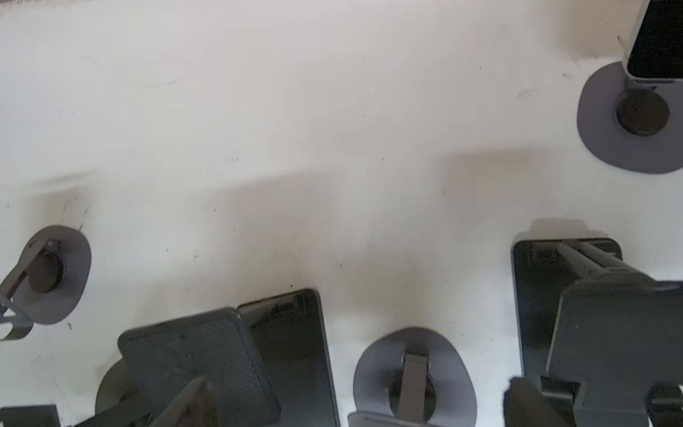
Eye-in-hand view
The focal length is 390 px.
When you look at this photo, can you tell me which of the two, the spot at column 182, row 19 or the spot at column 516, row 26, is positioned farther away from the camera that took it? The spot at column 182, row 19.
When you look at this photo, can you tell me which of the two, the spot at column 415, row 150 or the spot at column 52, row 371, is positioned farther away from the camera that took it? The spot at column 52, row 371.
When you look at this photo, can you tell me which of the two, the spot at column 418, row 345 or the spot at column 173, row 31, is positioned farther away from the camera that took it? The spot at column 173, row 31.
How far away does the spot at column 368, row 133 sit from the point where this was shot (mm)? Around 323 mm.
